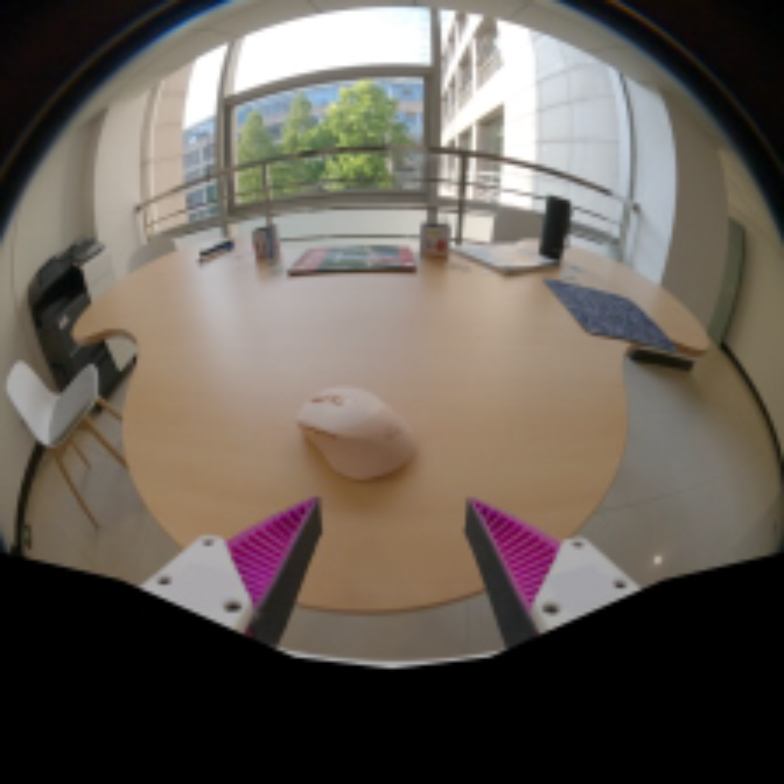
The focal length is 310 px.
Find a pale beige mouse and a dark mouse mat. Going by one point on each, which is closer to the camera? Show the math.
Pale beige mouse: pixel (355, 432), depth ≈ 23.1 cm
Dark mouse mat: pixel (610, 313), depth ≈ 51.7 cm
Compare the depths: 23.1 < 51.7
Answer: pale beige mouse
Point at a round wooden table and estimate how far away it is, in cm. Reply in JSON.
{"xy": [211, 369], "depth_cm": 35.2}
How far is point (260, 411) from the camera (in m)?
0.297
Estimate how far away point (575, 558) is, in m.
0.080
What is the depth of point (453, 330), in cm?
42.2
